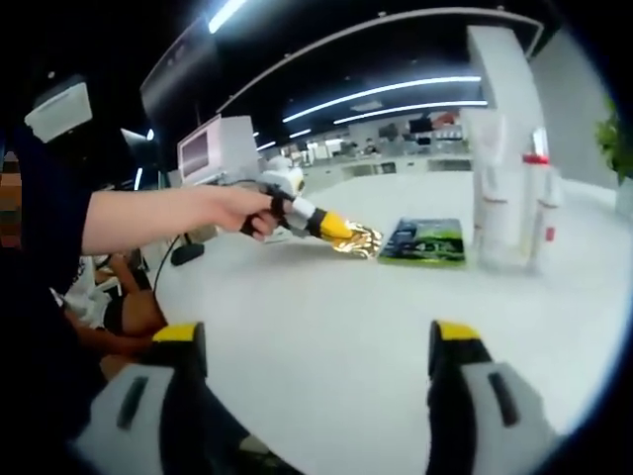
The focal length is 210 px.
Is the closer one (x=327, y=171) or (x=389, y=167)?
(x=389, y=167)

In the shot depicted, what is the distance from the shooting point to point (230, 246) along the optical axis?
45.5 centimetres

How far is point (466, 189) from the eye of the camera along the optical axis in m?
0.50

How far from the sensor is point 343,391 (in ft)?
0.36

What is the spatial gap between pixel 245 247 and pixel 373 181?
680 millimetres

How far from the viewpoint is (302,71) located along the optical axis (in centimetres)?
284.8

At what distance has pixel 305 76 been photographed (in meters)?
3.04

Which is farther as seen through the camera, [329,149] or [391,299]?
[329,149]

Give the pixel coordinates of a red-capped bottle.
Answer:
[532,205]

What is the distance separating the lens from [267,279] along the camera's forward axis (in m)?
0.28

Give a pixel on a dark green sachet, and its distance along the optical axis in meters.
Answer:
(427, 242), 0.262 meters

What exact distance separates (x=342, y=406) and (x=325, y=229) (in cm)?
23.0

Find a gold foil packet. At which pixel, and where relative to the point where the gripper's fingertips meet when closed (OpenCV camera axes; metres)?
(361, 238), offset (0.054, -0.049, 0.166)

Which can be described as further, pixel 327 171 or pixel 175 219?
pixel 327 171

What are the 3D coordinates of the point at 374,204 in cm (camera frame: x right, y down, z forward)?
(15.4, -8.0, 52.9)

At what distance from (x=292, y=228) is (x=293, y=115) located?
5.02 metres

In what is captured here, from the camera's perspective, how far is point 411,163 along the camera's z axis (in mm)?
2071

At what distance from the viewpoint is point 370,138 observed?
426.5cm

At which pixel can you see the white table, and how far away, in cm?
[326, 298], 21.7 cm

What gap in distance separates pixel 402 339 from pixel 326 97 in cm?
497.4

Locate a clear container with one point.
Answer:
[505, 213]

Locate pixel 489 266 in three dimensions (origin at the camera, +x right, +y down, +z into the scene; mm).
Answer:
(197, 36, 173)
